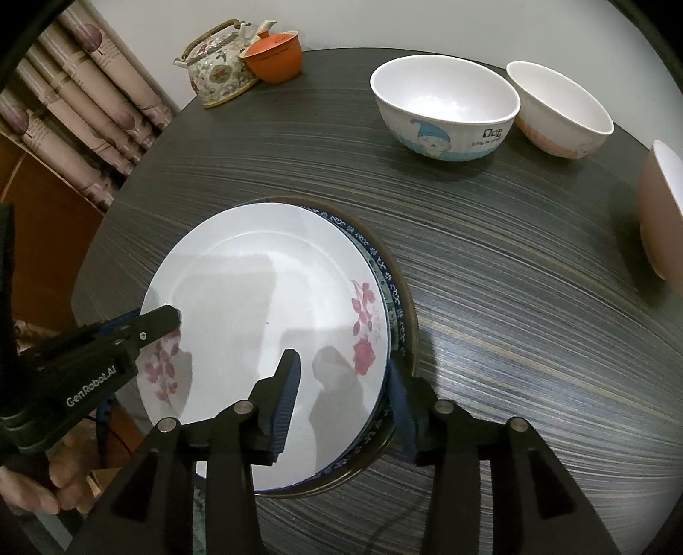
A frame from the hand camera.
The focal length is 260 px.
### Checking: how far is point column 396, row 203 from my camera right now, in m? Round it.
Depth: 0.17 meters.

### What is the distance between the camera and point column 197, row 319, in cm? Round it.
About 15 centimeters.

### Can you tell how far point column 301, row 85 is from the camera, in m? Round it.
It's 0.26 meters away.

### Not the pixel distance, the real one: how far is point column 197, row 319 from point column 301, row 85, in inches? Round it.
About 12 inches, straight-line.

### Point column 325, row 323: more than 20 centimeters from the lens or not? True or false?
false

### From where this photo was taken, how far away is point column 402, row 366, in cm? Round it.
Roughly 10 centimeters.

